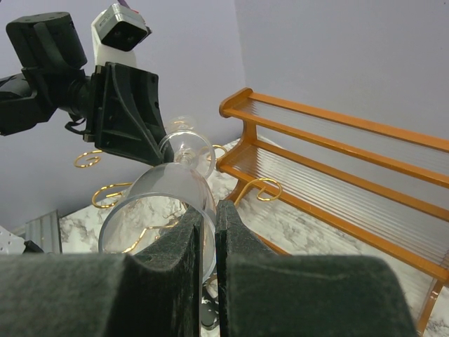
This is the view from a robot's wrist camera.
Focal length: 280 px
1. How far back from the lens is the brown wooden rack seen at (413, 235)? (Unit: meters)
In camera coordinates, the brown wooden rack seen at (413, 235) has a depth of 0.552 m.
